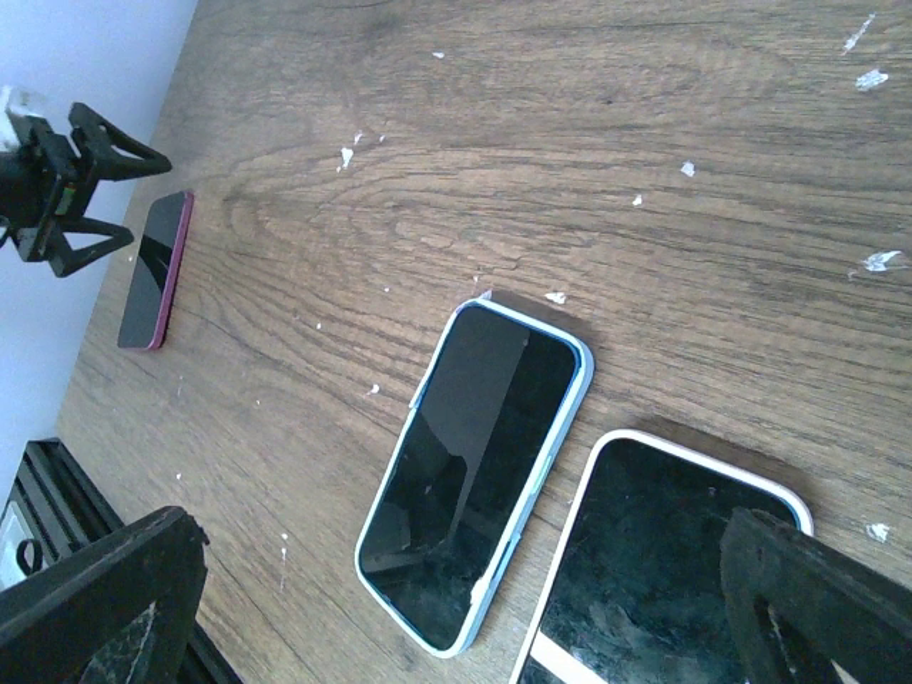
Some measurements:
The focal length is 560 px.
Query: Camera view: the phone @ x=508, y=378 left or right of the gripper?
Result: right
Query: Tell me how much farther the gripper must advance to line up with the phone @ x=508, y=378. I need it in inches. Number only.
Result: 5.6
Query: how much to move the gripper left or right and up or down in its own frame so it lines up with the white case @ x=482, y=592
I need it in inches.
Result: right: 0.4, then down: 4.8
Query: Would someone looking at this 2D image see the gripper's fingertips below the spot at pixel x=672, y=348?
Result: yes
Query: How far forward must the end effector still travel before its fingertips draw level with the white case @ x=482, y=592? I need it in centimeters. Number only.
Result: 9.4
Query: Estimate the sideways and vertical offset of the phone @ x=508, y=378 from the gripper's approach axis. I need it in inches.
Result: right: 0.8, then down: 1.8
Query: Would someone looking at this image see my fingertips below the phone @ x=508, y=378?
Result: yes
